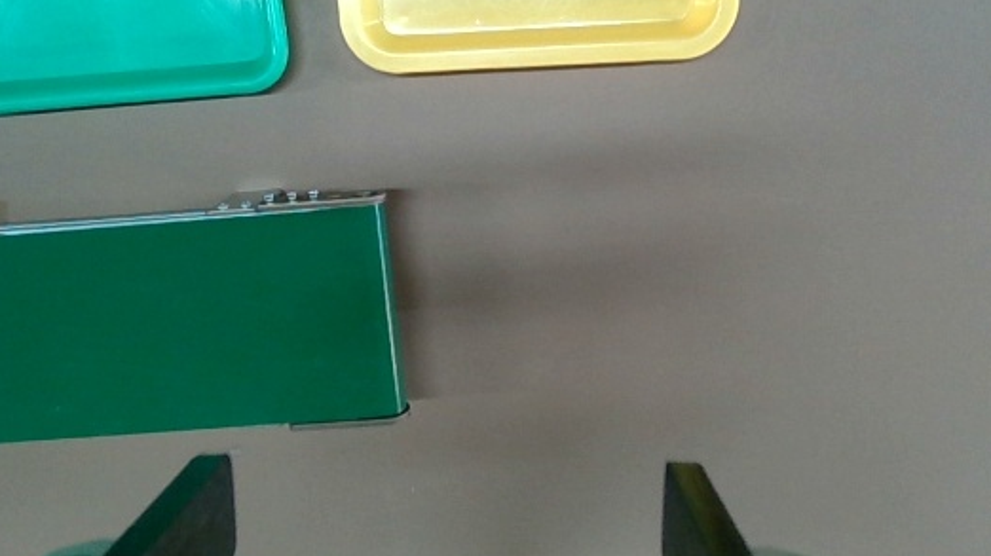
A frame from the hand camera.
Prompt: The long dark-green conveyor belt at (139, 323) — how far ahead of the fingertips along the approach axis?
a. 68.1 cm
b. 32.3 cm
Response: b

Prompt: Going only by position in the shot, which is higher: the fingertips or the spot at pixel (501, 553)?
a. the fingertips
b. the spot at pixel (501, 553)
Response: a

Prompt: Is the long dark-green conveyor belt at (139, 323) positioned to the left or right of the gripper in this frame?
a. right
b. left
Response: b

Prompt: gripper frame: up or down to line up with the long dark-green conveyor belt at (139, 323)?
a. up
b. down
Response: b

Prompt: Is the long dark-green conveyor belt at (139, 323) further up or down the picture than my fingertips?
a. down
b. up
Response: b

